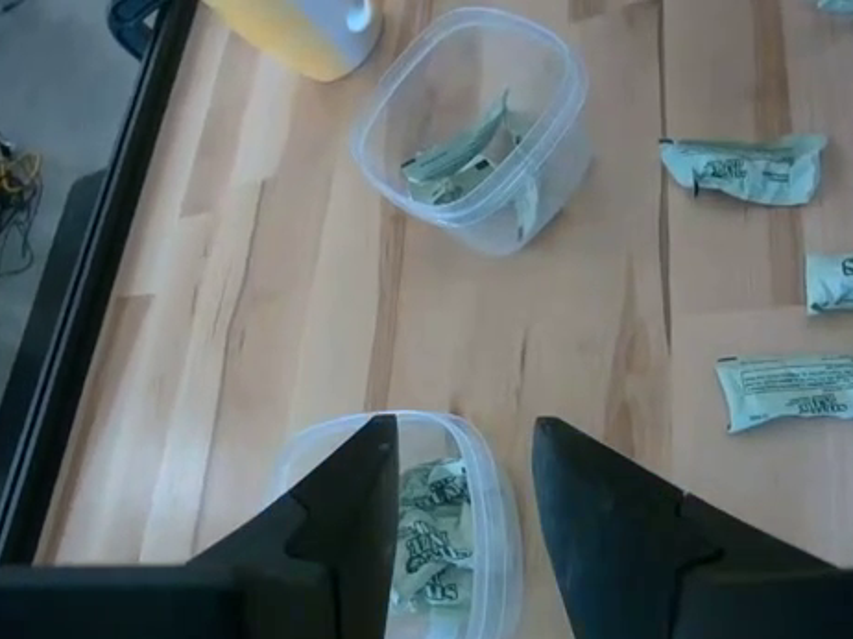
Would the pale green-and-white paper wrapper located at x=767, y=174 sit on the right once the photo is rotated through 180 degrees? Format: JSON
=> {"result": "no"}
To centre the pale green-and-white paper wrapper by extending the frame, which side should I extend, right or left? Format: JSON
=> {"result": "right"}
